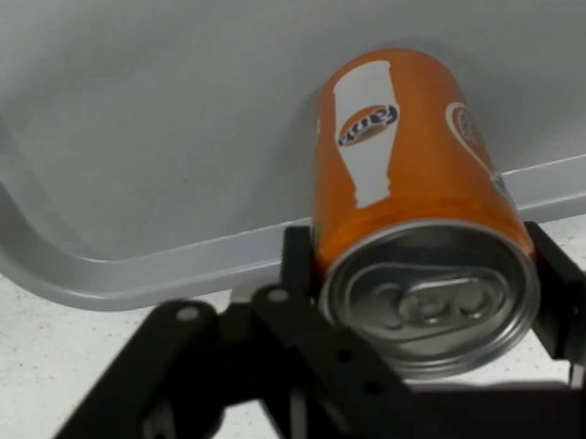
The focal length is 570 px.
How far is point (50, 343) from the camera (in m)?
0.326
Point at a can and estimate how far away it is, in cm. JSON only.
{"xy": [424, 250], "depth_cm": 14.1}
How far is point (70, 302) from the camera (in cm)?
28.4
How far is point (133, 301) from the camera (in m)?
0.283
